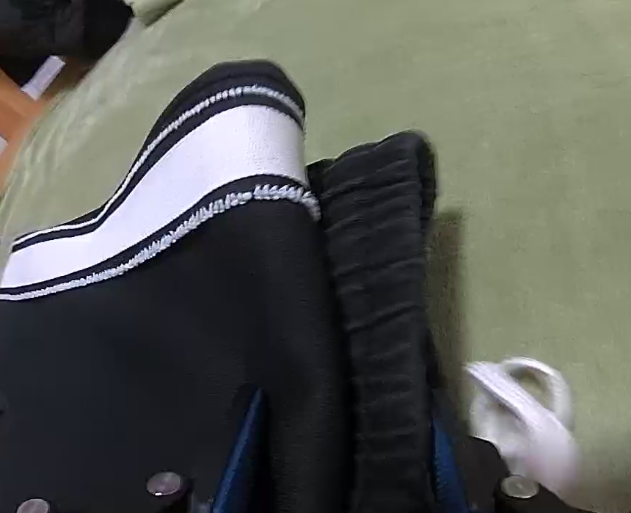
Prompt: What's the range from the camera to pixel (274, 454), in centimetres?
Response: 10.8 centimetres from the camera.

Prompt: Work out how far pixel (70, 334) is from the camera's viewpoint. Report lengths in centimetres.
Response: Around 20.6 centimetres.

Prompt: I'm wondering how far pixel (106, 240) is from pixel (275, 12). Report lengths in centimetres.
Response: I get 29.4 centimetres.

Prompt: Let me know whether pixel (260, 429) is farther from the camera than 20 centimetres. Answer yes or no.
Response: No.

